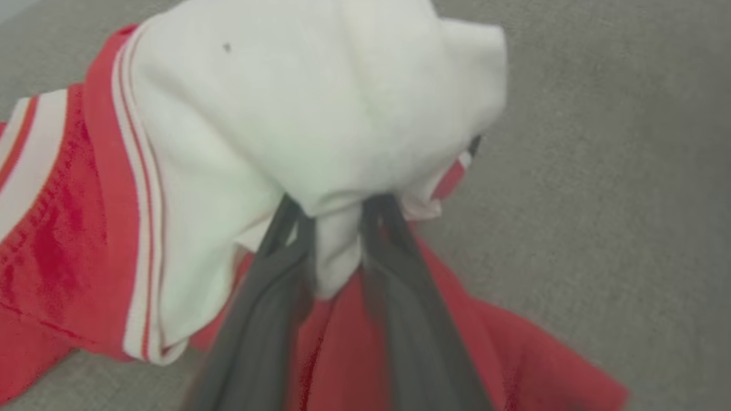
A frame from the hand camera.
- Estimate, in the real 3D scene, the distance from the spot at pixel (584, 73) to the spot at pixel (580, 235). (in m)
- 0.098 meters
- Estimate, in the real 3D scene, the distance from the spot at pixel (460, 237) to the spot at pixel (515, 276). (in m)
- 0.025 meters
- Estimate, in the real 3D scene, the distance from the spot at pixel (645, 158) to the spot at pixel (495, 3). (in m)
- 0.126 meters
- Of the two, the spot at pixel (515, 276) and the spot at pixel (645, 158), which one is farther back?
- the spot at pixel (645, 158)
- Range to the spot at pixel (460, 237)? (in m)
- 0.178 meters
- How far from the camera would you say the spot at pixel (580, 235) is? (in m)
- 0.182 meters
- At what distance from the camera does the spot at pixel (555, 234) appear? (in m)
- 0.182 meters
